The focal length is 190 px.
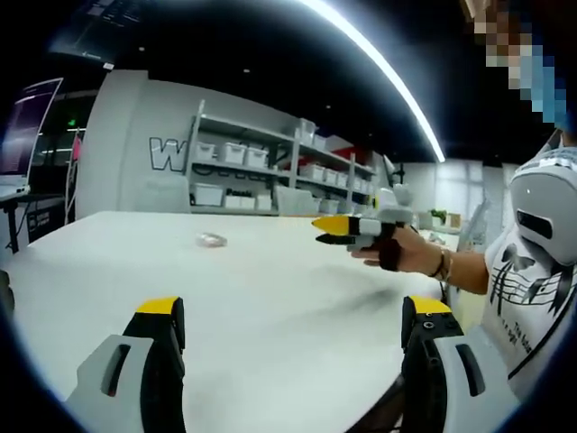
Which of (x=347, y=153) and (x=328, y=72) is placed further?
(x=347, y=153)

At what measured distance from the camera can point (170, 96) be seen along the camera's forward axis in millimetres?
2325

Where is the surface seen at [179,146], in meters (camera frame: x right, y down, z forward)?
(-1.929, -1.216, 2.709)

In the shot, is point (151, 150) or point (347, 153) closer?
point (151, 150)

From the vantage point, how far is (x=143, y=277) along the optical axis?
229mm

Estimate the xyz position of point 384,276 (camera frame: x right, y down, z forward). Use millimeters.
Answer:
(202, 129, 373)

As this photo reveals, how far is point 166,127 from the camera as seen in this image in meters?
2.455

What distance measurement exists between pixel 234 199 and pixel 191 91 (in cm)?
222.0

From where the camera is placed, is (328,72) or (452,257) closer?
(452,257)

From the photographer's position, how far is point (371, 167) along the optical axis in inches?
208.19

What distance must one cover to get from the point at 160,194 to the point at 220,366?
154.5 centimetres

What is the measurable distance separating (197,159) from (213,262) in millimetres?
2592

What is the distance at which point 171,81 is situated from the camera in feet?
7.371

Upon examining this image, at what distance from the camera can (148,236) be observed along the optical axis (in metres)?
0.454

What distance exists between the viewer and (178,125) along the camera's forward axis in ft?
8.533

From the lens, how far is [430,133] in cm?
335.2

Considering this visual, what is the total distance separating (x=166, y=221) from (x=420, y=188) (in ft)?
21.494
